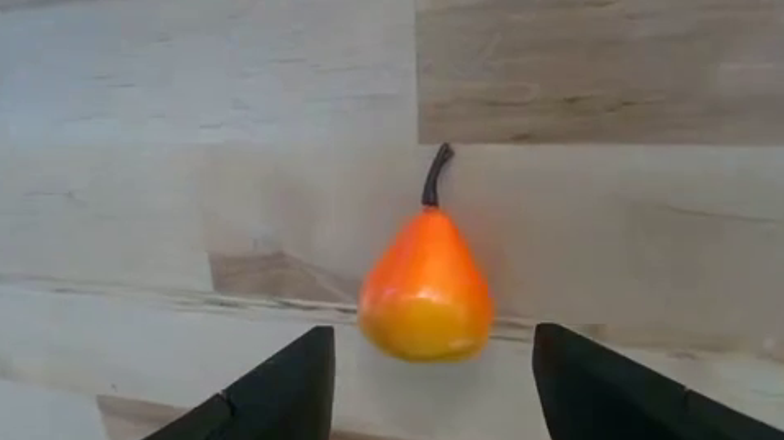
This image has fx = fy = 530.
How much should the hand move in the plane at right angles to the fingers to point right at the orange-yellow pear near (424,303), in inches?
Answer:
0.2 left, then 0.2 up
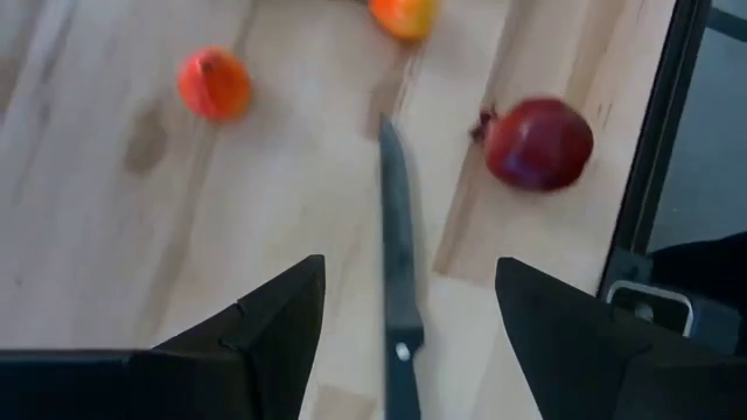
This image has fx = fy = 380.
How much should the hand move in the plane at right angles to the fingers to point right at the small orange fruit near (214,77), in inches?
Answer:
3.2 left, then 2.2 up
